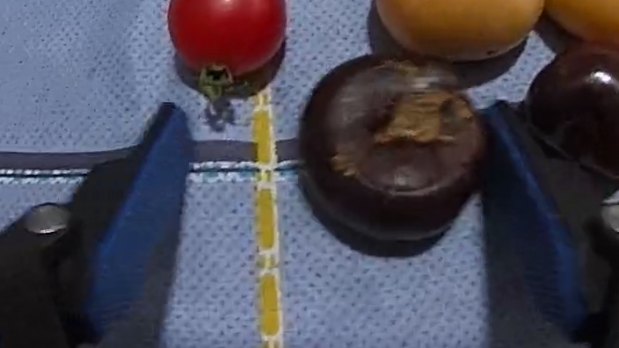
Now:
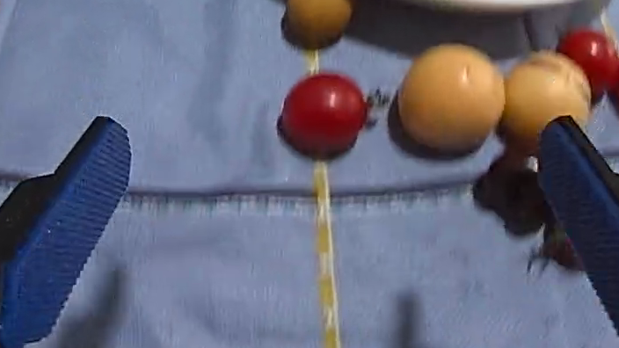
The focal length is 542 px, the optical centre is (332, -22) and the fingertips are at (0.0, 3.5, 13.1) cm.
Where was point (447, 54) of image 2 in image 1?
out of view
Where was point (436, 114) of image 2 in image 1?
[428, 3]
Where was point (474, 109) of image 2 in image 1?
out of view
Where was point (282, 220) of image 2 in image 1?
[203, 188]
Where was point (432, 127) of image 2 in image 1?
[424, 24]
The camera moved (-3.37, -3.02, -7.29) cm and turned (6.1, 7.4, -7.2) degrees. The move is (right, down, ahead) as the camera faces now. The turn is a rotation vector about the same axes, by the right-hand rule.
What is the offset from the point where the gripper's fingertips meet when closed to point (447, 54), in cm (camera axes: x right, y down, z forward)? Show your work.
Same point in image 1: out of view, so can't triangulate
Estimated depth ≈ 19.7 cm
Right of the camera ≈ 4.3 cm
Down from the camera ≈ 2.9 cm
From the fingertips = (right, down, depth) - fingertips = (4.3, 2.9, 19.7) - (0.0, 3.5, 13.1) = (4.3, -0.6, 6.6) cm
Between the fingers? no
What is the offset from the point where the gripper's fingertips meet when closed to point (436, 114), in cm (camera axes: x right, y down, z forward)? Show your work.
Same point in image 1: (428, 3)
Lens distortion: small
Corrected for the turn = (428, 3) rotated by (-6.1, -7.4, 7.2) degrees = (350, 68)
Parallax in x = 350 - 436 = -86 px
Pixels from centre = 350 - 332 = 18 px
Depth = (focal length × move right - pixels from centre × move ahead) / parallax = (542 × (-3.37) - 18 × (-7.29)) / (-86) = (-1826.54 - (-131.22)) / (-86) = -1695.32 / (-86) = 19.7 cm
Right of the camera ≈ 3.9 cm
Down from the camera ≈ 5.2 cm
From the fingertips = (right, down, depth) - fingertips = (3.9, 5.2, 19.7) - (0.0, 3.5, 13.1) = (3.9, 1.7, 6.6) cm
Between the fingers? no
